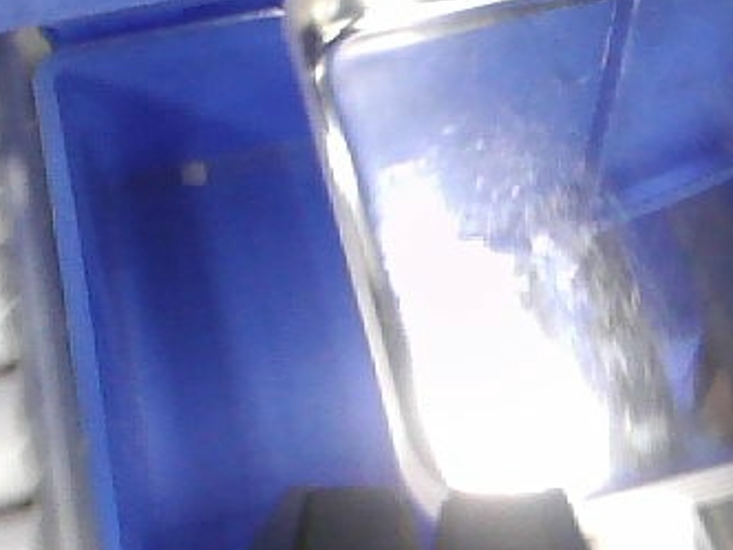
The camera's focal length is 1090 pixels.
Input: What's the distance to point (186, 524) from the camera position (metres)? Digits only.
Output: 0.664
Input: how far away is point (477, 180) from the camera in this shot
Use metres. Digits only.
Output: 0.346
Input: how far away is point (411, 400) from the camera in this shot
Use metres. Digits only.
Output: 0.294
Input: please estimate depth for point (385, 261)
Use metres. Digits only.
Output: 0.321
Input: Tell which is farther away: point (343, 40) or point (303, 237).
Output: point (303, 237)
Input: Please report the distance between the lens and point (407, 509). Use metres. Digits only.
Output: 0.112
